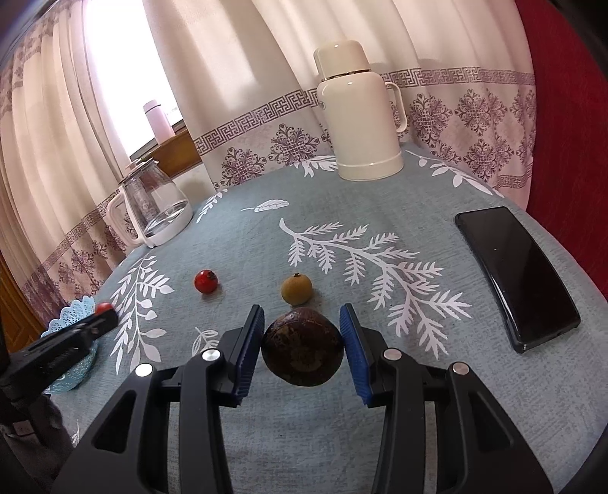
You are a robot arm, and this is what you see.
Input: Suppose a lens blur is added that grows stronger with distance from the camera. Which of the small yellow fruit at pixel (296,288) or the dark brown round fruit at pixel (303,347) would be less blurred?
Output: the dark brown round fruit
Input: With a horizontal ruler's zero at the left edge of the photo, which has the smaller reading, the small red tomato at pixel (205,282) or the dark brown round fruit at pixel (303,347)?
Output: the small red tomato
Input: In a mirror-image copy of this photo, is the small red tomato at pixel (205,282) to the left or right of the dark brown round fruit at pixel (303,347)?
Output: right
